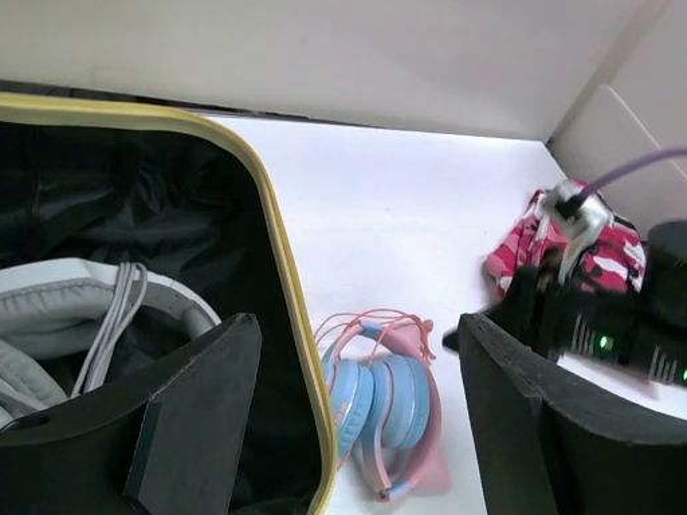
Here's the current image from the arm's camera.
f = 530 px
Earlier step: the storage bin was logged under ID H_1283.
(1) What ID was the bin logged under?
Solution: H_1283
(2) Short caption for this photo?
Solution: Headphones in and beside a bin
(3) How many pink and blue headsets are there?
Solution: One
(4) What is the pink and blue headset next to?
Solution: It is on the white surface, next to the black bin with the yellowish rim.
(5) Pixel [483, 377] and pixel [103, 82]: which is further from the camera?
Solution: Pixel [103, 82] is more distant.
(6) Could you figure out which of the white headphones at [65, 311] and pixel [122, 456] is farther away?
Solution: The farther one is the white headphones at [65, 311].
